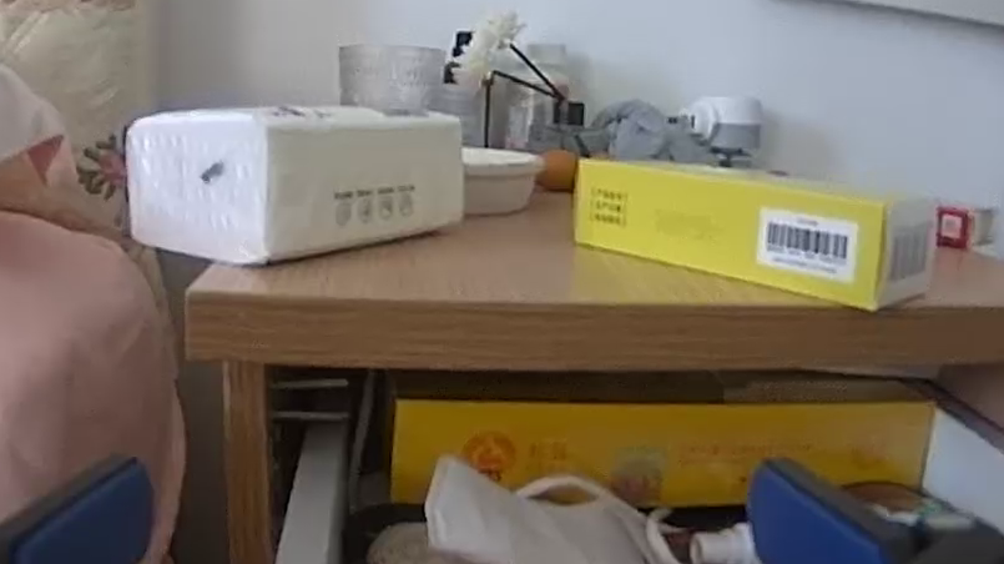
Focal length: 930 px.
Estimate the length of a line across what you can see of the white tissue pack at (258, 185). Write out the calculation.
True span ≈ 15.5 cm
Edge pixels: (130, 191), (463, 176)
Apparent span = √((463 − 130)² + (191 − 176)²) = 333 px
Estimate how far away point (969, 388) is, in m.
0.416
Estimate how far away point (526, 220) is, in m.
0.506
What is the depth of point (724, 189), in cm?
36.5
